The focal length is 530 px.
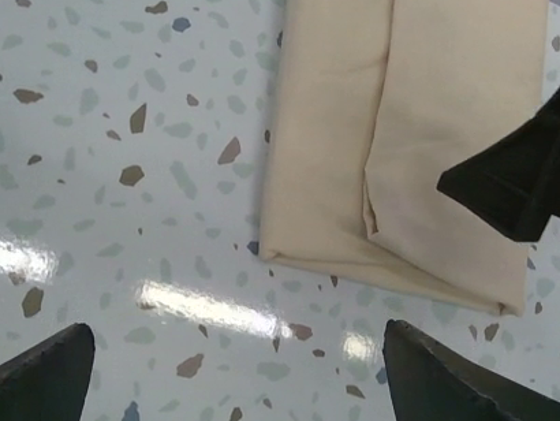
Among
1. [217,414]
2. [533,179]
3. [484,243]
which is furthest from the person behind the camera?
[484,243]

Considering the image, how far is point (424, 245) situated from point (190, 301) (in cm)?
18.7

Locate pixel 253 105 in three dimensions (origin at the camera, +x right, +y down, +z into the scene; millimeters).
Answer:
(-22, -85, 441)

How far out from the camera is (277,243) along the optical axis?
401 mm

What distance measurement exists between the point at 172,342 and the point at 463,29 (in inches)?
14.78

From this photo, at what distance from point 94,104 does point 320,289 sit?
0.222 metres

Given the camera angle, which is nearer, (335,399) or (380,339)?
(335,399)

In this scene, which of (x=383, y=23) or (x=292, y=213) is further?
(x=383, y=23)

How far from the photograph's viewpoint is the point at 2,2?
15.29 inches

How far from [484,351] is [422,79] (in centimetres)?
24.3

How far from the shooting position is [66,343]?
122 mm

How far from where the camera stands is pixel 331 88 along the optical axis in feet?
1.428

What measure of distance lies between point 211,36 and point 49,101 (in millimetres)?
141

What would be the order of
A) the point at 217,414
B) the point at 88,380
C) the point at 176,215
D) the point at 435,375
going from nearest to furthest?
the point at 435,375 → the point at 88,380 → the point at 217,414 → the point at 176,215

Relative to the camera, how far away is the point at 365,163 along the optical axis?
43.2 centimetres

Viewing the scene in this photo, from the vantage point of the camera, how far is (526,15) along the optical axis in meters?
0.524

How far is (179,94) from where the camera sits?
42.1 centimetres

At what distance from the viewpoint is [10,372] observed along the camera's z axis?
3.97 inches

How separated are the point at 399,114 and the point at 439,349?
1.168ft

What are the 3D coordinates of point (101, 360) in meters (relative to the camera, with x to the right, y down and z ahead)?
(-0.121, 0.102, 0.354)

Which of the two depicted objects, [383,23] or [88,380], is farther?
[383,23]

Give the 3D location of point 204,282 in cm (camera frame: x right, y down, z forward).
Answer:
(-5.6, 5.3, 39.2)

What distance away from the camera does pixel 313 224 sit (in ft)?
1.348
